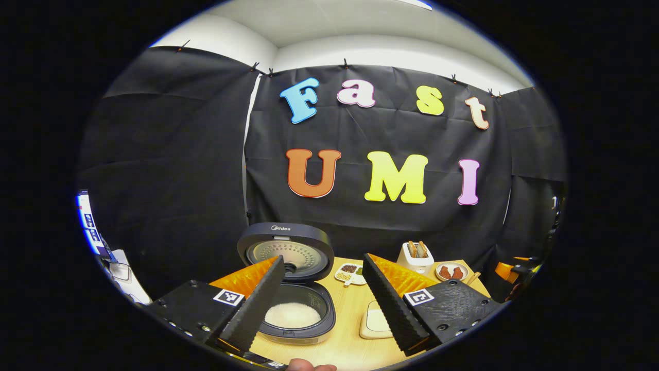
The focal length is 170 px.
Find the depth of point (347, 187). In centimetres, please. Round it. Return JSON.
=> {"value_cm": 85}
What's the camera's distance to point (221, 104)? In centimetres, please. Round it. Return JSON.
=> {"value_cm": 66}
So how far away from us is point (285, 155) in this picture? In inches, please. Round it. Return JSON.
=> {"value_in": 35}
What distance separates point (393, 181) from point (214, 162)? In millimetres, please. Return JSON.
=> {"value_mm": 954}
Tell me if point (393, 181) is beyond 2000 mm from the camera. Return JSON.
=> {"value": false}
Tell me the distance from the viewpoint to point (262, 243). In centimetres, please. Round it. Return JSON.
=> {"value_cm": 30}
